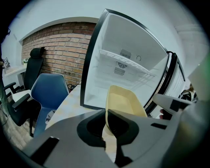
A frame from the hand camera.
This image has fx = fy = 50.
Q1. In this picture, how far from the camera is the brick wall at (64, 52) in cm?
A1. 45.7 centimeters

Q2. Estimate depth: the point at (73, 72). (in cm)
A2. 57.4 centimeters

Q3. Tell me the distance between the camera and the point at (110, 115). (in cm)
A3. 9.0 centimeters

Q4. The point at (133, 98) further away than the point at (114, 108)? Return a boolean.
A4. true

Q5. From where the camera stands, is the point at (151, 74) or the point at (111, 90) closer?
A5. the point at (111, 90)

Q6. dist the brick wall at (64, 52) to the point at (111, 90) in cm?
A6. 74.3 centimeters

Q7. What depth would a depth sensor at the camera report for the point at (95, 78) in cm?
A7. 40.5 centimeters

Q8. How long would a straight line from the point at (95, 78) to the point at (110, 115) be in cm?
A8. 34.5 centimeters

